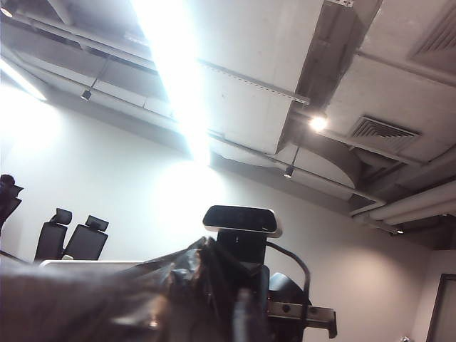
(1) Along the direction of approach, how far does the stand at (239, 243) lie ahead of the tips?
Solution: 17.1 centimetres.
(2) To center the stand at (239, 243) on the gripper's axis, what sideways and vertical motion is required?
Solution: 1.3 centimetres to the right; 12.9 centimetres down.
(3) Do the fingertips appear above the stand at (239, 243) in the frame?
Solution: No.
